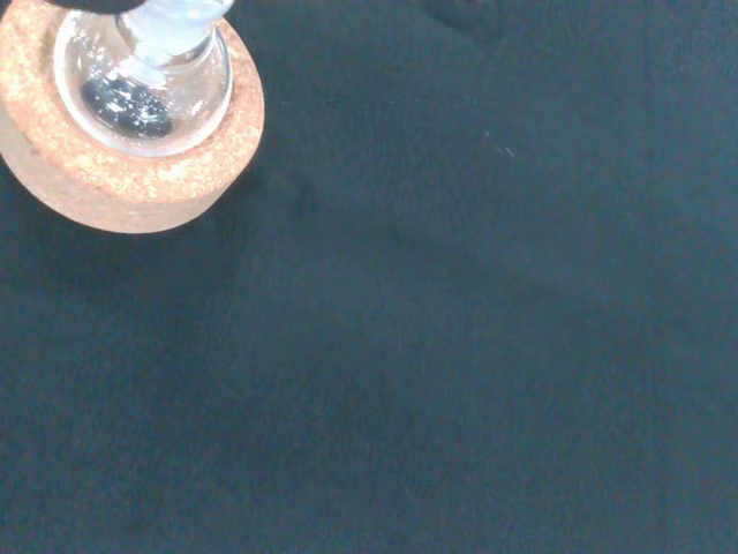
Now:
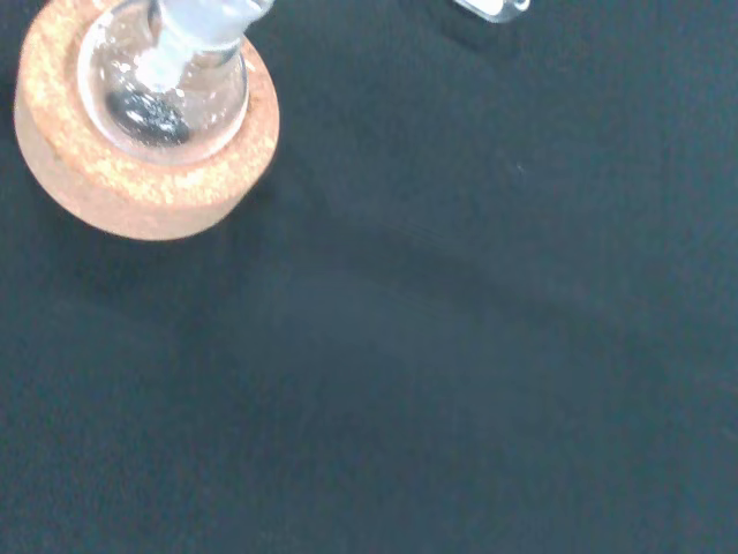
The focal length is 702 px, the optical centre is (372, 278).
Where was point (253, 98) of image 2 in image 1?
[236, 86]
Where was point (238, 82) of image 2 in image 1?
[220, 70]
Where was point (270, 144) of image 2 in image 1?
[255, 133]
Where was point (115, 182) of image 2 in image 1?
[96, 177]
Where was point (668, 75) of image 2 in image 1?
[656, 52]
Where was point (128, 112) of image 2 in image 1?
[107, 104]
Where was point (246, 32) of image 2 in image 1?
[226, 18]
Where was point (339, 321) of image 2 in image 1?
[329, 311]
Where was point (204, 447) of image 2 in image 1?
[195, 443]
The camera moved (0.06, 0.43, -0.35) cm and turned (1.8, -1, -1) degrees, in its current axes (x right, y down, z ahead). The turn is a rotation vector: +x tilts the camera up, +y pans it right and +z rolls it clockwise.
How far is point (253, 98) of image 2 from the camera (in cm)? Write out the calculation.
In image 1: (236, 86)
Lens distortion: small
Without the rotation = (236, 86) rotated by (-1.8, 1, 1) degrees = (253, 108)
Shift in y = 108 - 98 = 10 px
Pixels from centre = 108 - 278 = -170 px
Depth = (focal length × move down - pixels from centre × move ahead) / shift = (702 × 0.43 - (-170) × (-0.35)) / 10 = (301.86 - 59.5) / 10 = 242.36 / 10 = 24.2 cm
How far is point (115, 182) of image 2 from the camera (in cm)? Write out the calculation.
In image 1: (96, 177)
Lens distortion: small
Without the rotation = (96, 177) rotated by (-1.8, 1, 1) degrees = (113, 195)
Shift in y = 195 - 182 = 13 px
Pixels from centre = 195 - 278 = -83 px
Depth = (focal length × move down - pixels from centre × move ahead) / shift = (702 × 0.43 - (-83) × (-0.35)) / 13 = (301.86 - 29.05) / 13 = 272.81 / 13 = 21.0 cm
